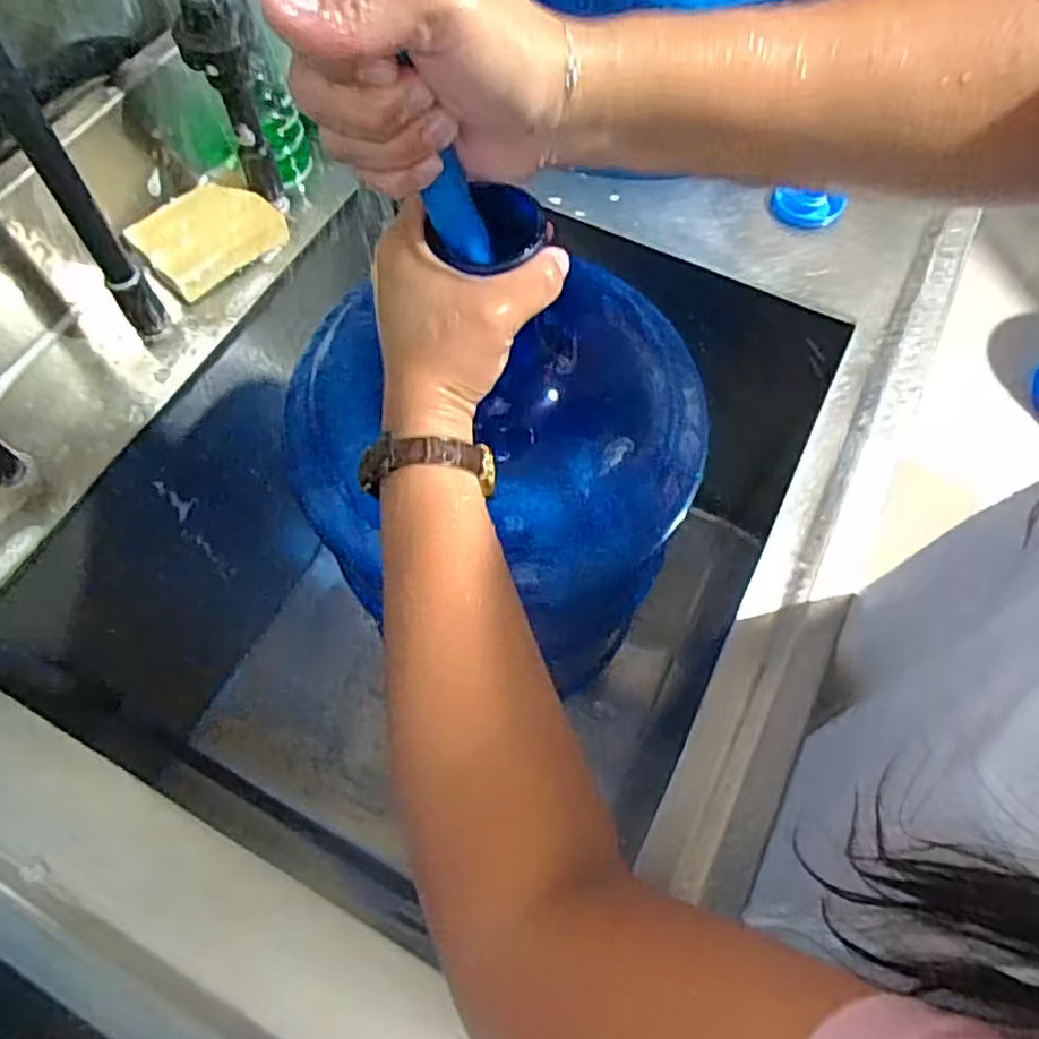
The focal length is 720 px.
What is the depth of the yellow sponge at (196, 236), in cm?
57.5
